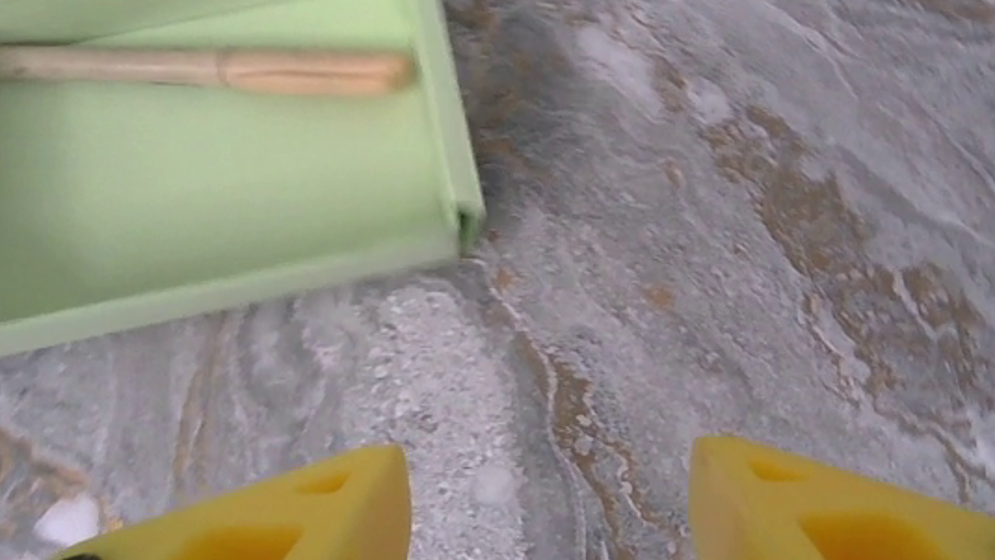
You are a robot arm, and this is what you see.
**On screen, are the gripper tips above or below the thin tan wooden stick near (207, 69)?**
below

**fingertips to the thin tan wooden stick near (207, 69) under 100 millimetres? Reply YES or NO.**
NO

